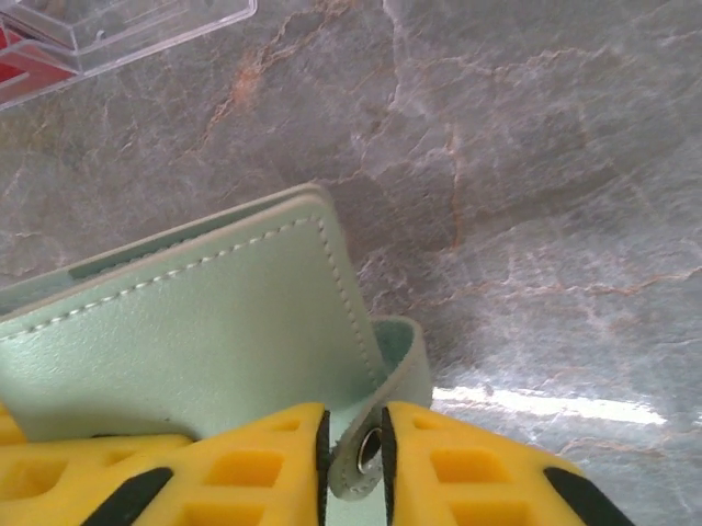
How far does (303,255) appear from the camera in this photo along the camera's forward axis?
84 mm

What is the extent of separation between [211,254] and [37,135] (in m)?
0.210

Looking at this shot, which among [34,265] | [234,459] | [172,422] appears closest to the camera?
[234,459]

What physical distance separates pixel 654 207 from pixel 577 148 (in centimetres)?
2.7

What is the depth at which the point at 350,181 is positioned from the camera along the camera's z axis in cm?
15.7

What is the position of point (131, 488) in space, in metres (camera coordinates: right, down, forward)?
(-0.031, 0.032, 0.058)

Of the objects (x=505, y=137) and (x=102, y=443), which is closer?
(x=102, y=443)

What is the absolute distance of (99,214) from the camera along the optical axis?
0.710 feet

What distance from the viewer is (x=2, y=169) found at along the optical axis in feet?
0.791

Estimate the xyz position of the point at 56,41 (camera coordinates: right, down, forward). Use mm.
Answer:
(-131, -96, 186)

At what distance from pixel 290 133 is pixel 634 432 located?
6.16 inches

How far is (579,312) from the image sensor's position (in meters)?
0.135

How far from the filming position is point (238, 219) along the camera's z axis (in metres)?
0.090

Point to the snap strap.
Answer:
(397,356)

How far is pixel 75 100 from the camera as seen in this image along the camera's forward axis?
0.205 metres

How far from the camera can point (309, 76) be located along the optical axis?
0.154 metres

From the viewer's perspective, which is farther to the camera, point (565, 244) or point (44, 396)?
point (565, 244)

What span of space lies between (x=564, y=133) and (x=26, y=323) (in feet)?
0.454
